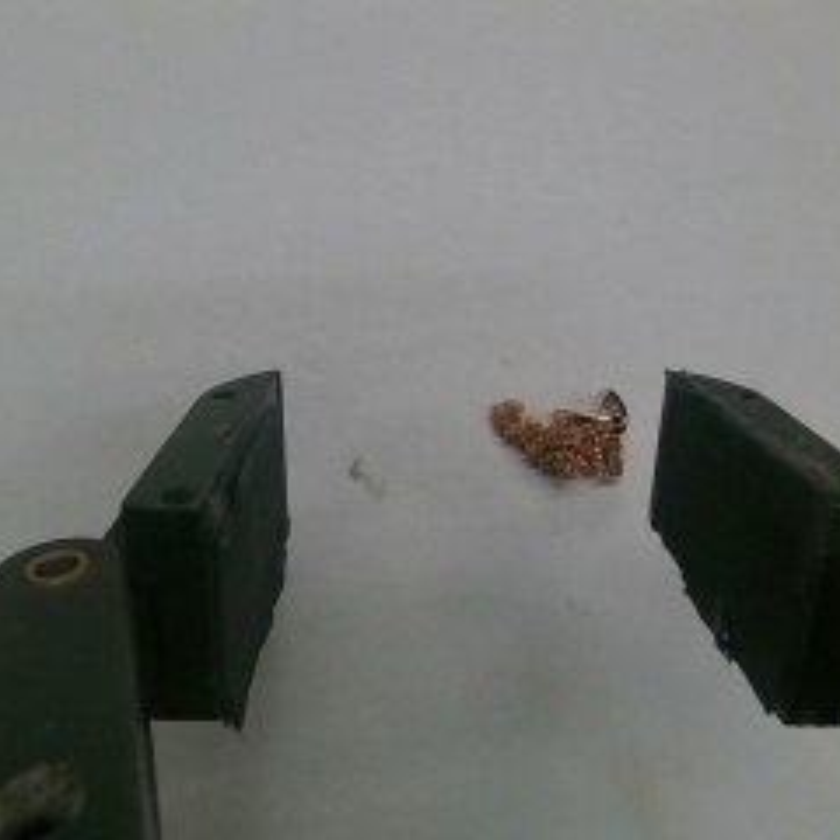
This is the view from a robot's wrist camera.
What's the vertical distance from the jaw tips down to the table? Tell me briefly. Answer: I'd estimate 21 millimetres.
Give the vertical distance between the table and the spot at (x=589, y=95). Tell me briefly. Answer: It's 0 millimetres up.
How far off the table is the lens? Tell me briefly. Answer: The camera is at 113 millimetres.
